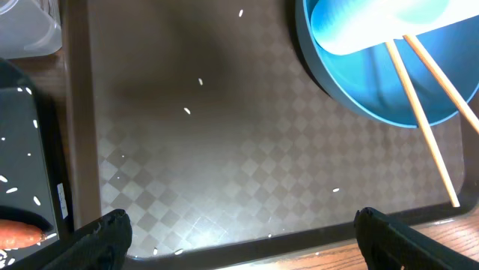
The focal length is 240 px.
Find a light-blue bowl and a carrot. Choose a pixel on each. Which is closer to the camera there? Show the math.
Light-blue bowl: at (356, 76), depth ≈ 24.5 cm
Carrot: at (20, 235), depth ≈ 15.8 cm
Comparison: 15.8 < 24.5
Closer: carrot
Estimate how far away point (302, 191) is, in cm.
22.8
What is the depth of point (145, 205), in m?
0.19
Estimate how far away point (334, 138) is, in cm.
23.8
